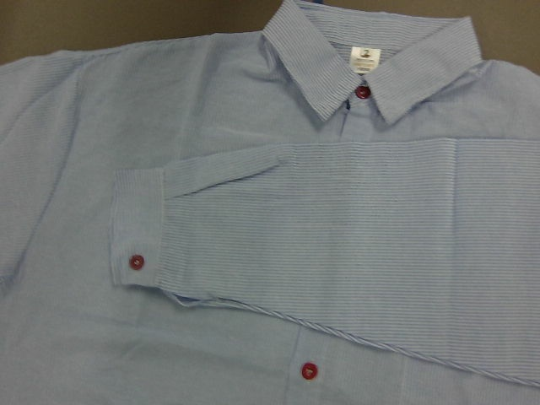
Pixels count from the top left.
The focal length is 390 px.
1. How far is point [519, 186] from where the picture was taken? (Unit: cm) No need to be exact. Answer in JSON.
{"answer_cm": 32}
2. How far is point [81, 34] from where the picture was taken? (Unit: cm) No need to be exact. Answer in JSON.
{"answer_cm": 38}
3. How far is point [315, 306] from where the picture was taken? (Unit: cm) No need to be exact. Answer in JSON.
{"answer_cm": 31}
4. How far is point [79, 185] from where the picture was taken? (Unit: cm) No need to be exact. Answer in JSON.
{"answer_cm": 35}
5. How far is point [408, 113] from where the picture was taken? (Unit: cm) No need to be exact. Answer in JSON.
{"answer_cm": 34}
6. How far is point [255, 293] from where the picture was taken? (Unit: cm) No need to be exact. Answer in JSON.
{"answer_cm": 32}
